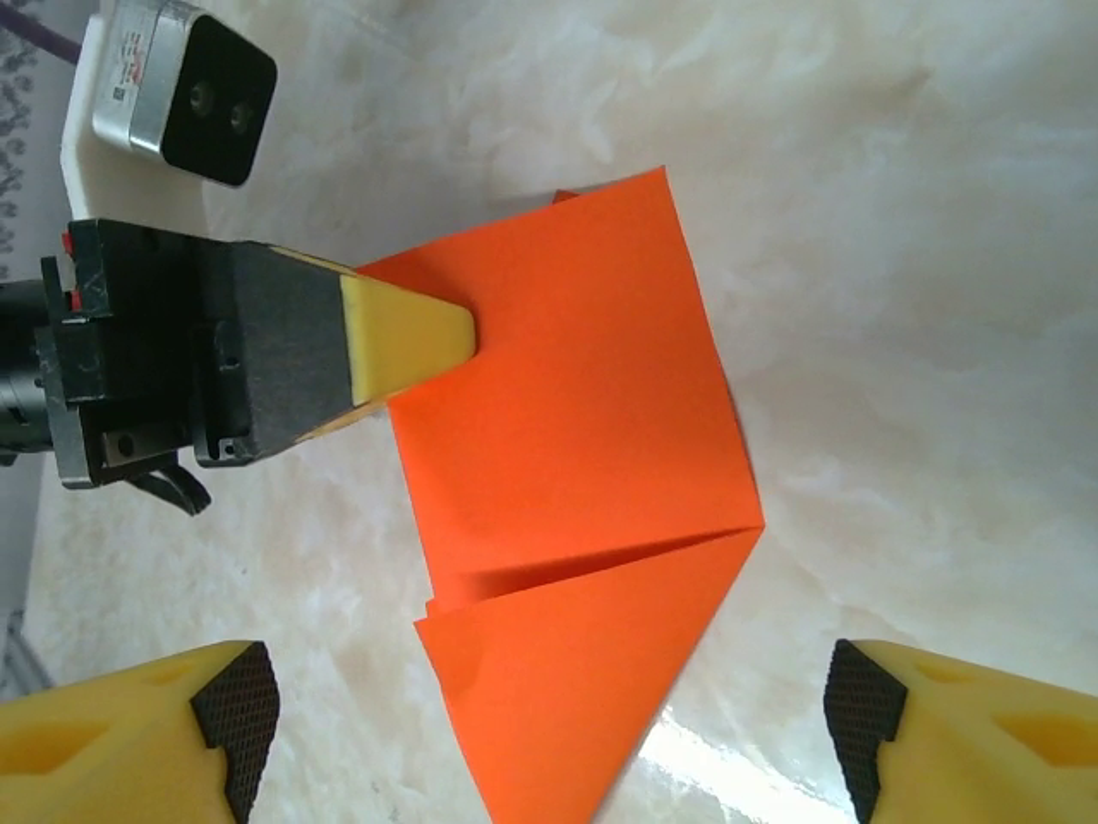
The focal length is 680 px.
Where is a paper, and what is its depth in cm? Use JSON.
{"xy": [580, 484], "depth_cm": 18.5}
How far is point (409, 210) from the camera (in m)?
0.269
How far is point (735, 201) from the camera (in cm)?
17.4
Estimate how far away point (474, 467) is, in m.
0.197
